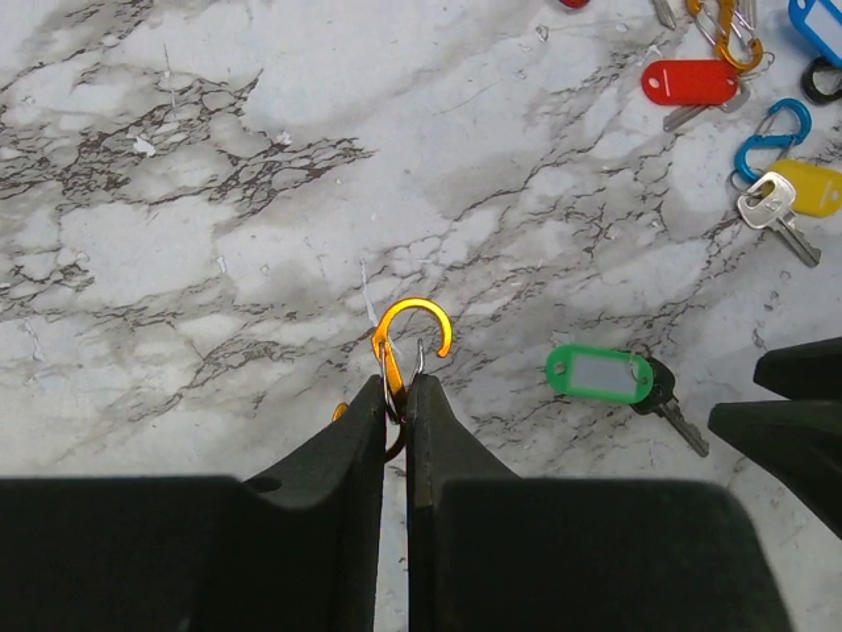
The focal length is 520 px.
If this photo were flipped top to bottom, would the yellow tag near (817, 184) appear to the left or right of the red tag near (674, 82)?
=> Right.
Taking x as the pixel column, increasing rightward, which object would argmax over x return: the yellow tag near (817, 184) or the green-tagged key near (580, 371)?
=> The yellow tag.
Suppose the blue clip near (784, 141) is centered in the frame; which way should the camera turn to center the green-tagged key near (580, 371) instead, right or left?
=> Left.
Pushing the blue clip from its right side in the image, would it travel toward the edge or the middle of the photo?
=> The middle.
